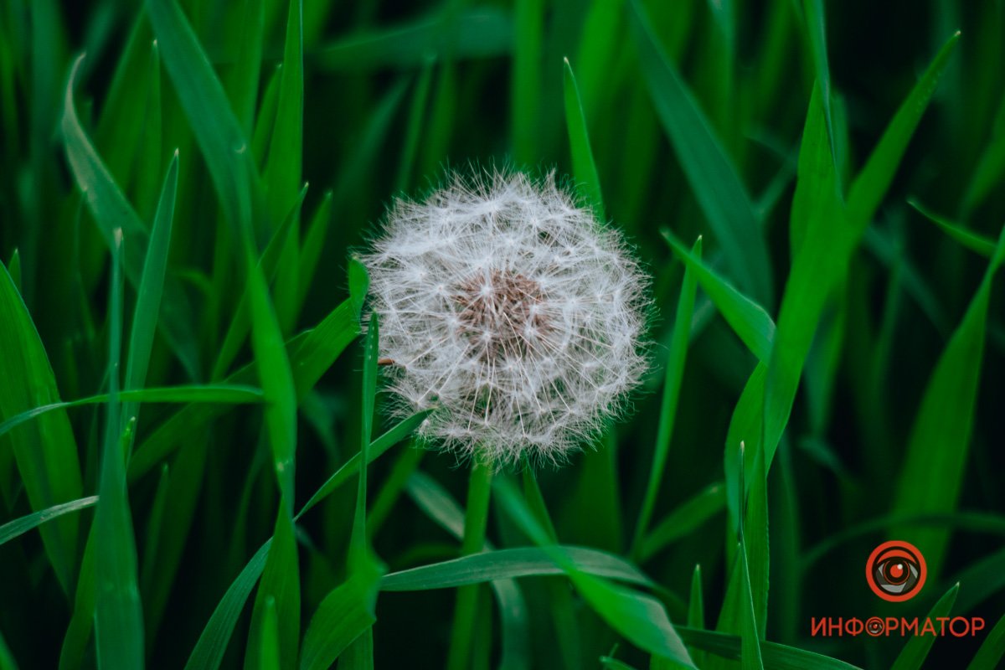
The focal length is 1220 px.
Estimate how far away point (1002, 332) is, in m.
0.235
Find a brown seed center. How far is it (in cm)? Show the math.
Position in the image: (501, 315)
Endpoints: (466, 280), (536, 349)
Apparent size = √((536 - 466)² + (349 - 280)²) = 98 px
Actual size ≈ 1.5 cm
Depth = focal length · actual size / apparent size = 1220 · 1.5 / 98 = 18.7 cm
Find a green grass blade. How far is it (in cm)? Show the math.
Position in the image: (835, 255)
Endpoints: (765, 462), (953, 37)
Apparent size = √((953 - 765)² + (462 - 37)²) = 465 px
Actual size ≈ 6.9 cm
Depth = focal length · actual size / apparent size = 1220 · 6.9 / 465 = 18.1 cm
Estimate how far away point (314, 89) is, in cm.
26.2
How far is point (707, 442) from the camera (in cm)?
22.9
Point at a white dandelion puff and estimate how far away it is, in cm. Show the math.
Position in the image: (507, 317)
Endpoints: (431, 195), (582, 442)
Apparent size = √((582 - 431)² + (442 - 195)²) = 289 px
Actual size ≈ 4.6 cm
Depth = focal length · actual size / apparent size = 1220 · 4.6 / 289 = 19.4 cm
